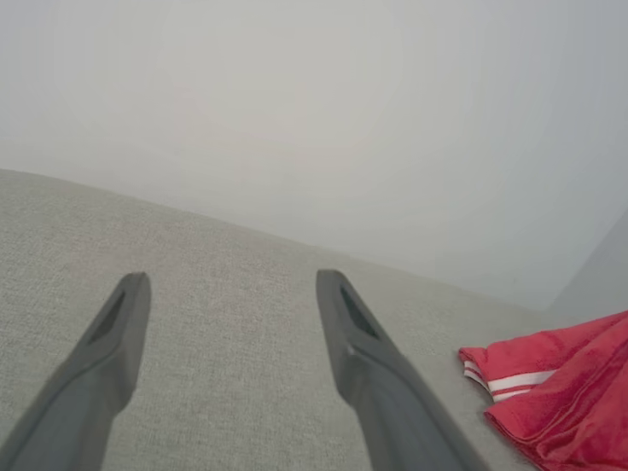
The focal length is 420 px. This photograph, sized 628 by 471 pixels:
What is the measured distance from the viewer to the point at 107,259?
306 mm

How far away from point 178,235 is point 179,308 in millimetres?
98

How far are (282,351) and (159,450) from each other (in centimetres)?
10.3

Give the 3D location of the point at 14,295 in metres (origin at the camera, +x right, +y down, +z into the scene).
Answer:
(-0.197, 0.041, 0.248)

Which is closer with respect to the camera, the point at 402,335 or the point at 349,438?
the point at 349,438

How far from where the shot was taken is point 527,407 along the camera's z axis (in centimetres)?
31.5

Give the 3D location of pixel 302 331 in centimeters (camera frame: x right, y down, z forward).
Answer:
(-0.9, 6.9, 31.0)

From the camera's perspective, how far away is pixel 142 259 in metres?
0.319

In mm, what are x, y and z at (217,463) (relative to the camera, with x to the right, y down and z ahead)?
(-49, 117, 214)

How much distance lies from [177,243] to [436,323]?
22.9cm

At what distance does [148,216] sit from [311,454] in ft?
0.829

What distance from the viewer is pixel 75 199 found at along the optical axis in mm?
369

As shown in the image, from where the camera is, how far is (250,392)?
254mm

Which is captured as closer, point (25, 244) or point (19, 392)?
point (19, 392)

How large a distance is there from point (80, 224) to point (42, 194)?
0.221ft

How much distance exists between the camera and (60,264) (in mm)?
286

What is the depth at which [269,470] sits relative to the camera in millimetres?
222

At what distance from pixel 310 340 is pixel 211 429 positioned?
0.328ft

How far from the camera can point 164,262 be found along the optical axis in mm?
326

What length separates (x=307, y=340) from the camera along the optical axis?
30.5 cm

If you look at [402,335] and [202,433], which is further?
[402,335]
